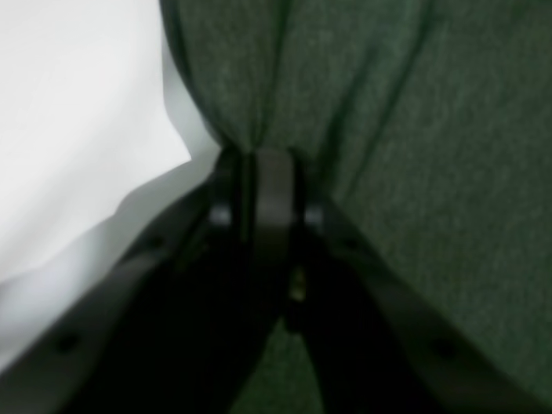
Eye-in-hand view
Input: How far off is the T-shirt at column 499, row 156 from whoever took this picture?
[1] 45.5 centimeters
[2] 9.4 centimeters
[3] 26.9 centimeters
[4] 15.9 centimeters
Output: 4
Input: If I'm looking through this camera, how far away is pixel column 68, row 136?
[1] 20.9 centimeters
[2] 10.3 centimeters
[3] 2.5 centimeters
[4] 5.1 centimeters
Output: 2
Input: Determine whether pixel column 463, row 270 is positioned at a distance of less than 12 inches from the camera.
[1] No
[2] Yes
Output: 2
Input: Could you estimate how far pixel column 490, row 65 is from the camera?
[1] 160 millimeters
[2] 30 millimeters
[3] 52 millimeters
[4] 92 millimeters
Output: 1
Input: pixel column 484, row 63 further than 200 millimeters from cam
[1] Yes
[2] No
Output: 2
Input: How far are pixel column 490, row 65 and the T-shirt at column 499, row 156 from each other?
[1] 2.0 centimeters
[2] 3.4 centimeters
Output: 2
